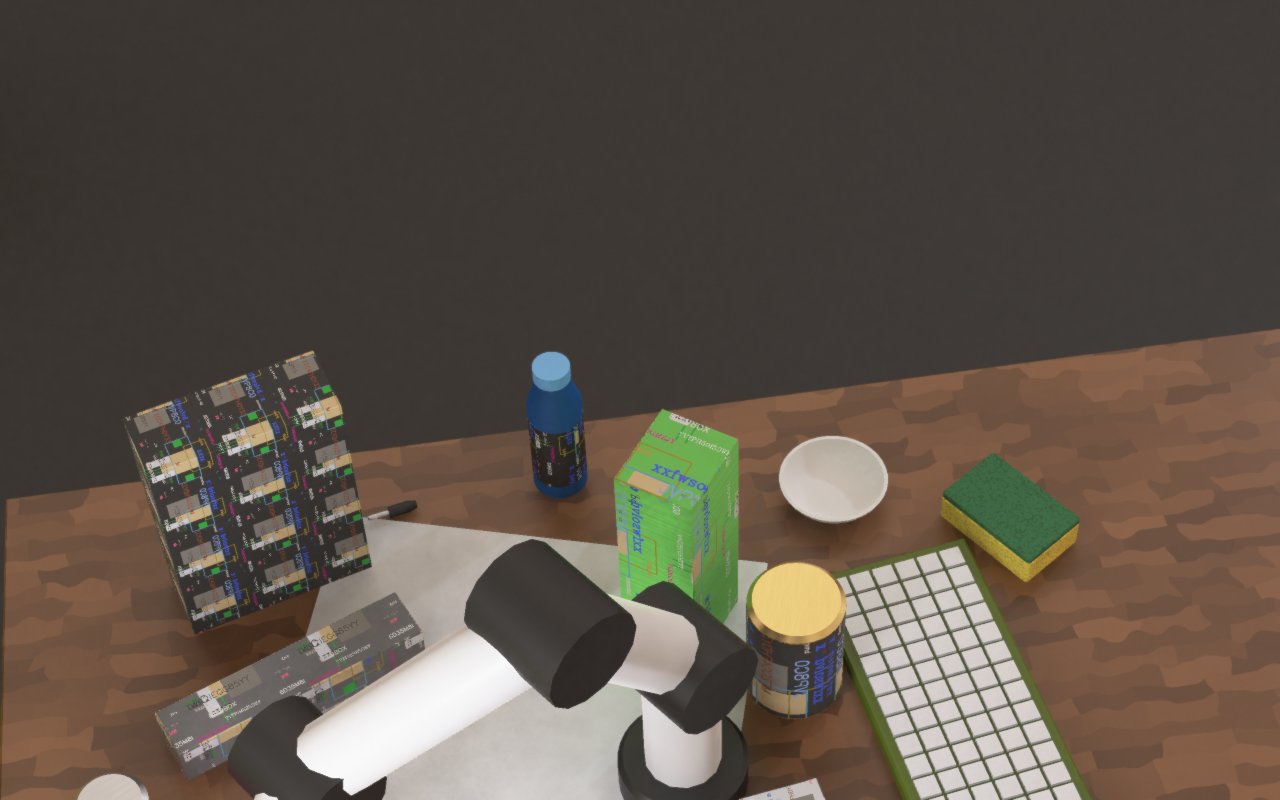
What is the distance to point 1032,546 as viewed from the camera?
1927mm

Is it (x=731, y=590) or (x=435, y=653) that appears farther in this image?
(x=731, y=590)

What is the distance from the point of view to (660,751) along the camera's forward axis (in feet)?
5.784

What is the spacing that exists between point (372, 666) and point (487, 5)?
5.725 ft

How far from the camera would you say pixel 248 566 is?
1.902 m

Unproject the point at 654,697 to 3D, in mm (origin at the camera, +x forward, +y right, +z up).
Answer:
(1688, 10, -206)

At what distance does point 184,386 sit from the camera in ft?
9.879

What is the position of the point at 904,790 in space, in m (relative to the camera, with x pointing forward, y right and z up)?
(1.810, 0.196, -0.290)

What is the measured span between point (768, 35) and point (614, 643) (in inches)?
78.07

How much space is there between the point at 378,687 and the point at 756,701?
1.243ft

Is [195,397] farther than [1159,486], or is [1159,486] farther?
[1159,486]

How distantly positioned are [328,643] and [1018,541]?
1.794 feet

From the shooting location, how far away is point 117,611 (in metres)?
1.952

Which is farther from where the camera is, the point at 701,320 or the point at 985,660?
the point at 701,320

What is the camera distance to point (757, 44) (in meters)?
3.381

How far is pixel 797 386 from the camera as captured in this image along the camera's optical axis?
298.2cm

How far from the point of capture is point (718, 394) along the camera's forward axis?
9.769ft
